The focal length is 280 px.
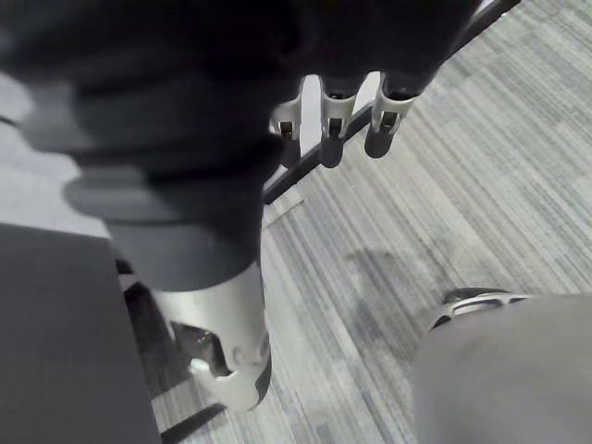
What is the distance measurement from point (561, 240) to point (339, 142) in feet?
1.694

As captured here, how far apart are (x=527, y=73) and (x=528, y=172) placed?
195 mm

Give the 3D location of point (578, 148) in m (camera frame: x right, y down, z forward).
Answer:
(0.489, -0.143, 0.461)

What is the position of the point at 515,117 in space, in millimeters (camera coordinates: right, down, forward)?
(419, -215, 511)

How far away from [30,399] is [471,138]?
2.735 ft

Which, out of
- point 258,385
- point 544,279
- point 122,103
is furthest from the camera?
point 544,279

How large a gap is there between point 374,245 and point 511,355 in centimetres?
40.0

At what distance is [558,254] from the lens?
452 millimetres

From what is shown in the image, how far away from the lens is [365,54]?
66 mm

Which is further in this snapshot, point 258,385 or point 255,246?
point 258,385

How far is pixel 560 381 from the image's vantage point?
6.04 inches

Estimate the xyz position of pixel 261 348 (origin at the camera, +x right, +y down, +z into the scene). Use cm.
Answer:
(-0.9, 3.7, 8.9)

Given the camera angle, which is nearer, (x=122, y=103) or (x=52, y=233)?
(x=122, y=103)

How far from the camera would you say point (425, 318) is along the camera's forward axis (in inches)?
20.71

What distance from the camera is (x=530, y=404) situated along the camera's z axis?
0.509ft

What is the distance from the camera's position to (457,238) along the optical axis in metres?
0.523

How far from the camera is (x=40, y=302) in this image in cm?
44.0

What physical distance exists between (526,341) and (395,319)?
36.3cm

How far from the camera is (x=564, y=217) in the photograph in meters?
0.456

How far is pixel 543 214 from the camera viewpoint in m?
0.470

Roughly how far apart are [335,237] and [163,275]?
58.7 centimetres

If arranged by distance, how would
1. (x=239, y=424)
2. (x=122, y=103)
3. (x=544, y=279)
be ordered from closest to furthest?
(x=122, y=103), (x=544, y=279), (x=239, y=424)

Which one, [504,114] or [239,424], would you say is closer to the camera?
[504,114]
